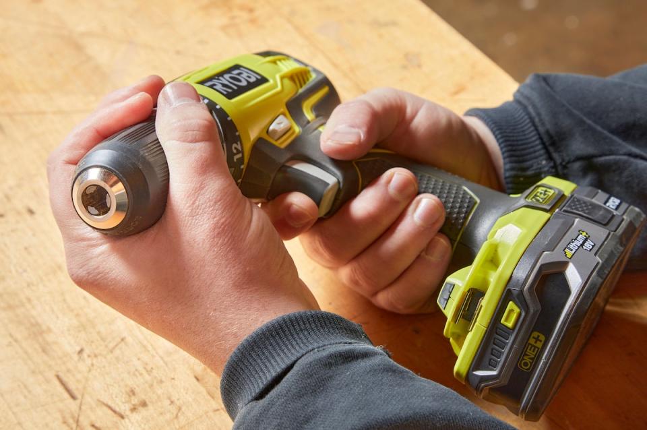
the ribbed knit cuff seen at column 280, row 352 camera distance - 42.6 centimetres
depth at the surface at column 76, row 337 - 51.2 centimetres
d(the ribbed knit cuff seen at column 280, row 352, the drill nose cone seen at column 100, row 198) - 10.2 centimetres
